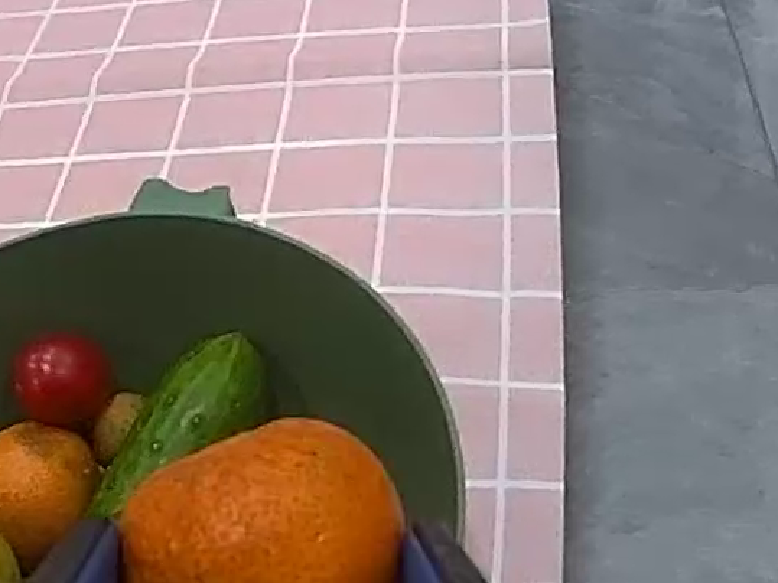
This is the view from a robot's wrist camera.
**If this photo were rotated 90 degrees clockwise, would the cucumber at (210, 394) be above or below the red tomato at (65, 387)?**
below

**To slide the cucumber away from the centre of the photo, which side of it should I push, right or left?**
right

